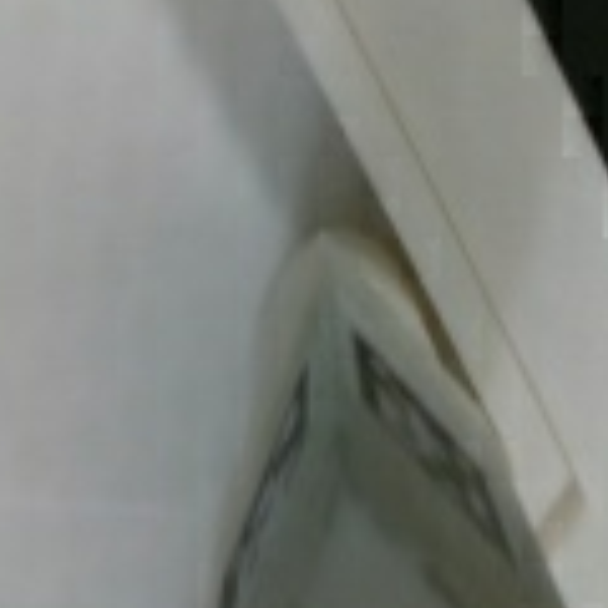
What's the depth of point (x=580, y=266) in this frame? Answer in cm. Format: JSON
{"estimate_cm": 12.5}

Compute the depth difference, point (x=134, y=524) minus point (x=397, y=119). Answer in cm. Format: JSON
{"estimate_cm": 3.4}

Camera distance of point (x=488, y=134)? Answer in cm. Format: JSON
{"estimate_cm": 12.2}

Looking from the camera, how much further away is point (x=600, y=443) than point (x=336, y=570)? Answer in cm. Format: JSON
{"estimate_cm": 6.7}

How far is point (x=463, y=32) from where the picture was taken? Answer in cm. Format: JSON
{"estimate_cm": 12.0}

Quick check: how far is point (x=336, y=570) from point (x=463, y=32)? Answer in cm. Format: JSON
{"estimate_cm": 7.1}

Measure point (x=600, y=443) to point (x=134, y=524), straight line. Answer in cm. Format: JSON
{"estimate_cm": 8.6}

